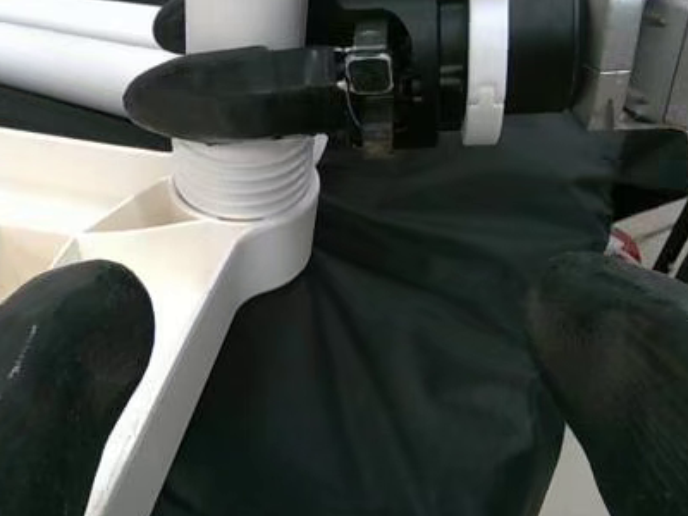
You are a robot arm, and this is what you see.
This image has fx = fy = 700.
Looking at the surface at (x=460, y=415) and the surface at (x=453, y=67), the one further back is the surface at (x=460, y=415).
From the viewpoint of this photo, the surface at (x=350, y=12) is 21 centimetres away.
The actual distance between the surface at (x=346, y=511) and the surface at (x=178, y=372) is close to 7 centimetres.
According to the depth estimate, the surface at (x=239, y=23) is 21 centimetres from the camera.
